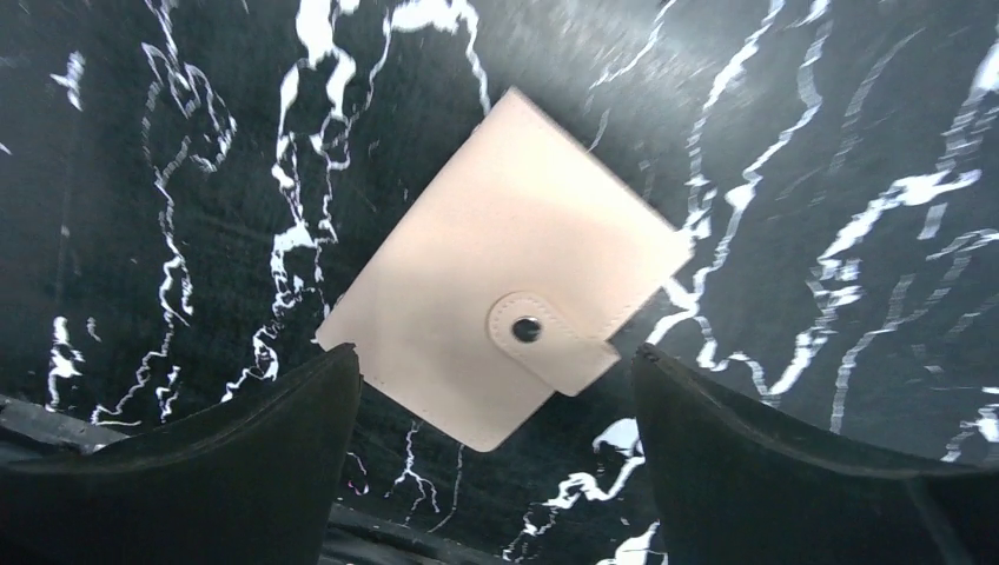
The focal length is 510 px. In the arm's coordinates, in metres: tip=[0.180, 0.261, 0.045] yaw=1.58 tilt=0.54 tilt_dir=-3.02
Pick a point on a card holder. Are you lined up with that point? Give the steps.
Card holder: pixel (529, 253)
Where the gripper would land: (497, 328)
Gap right in the picture ≈ 0.010 m
Gap up in the picture ≈ 0.025 m
Picture right, in the arm's axes = (cos(yaw), sin(yaw)) = (cos(1.58), sin(1.58)) = (-0.009, 1.000)
Picture up, in the arm's axes = (-sin(yaw), cos(yaw)) = (-1.000, -0.009)
Move = gap right × picture right + gap up × picture up = 0.010 × (-0.009, 1.000) + 0.025 × (-1.000, -0.009) = (-0.025, 0.010) m
Target = tip + move = (0.180, 0.261) + (-0.025, 0.010) = (0.155, 0.271) m
Length of the move = √((-0.025)² + 0.010²) = 0.027 m
Lined up (within 0.02 m)? 0.027 ≥ 0.02, so no
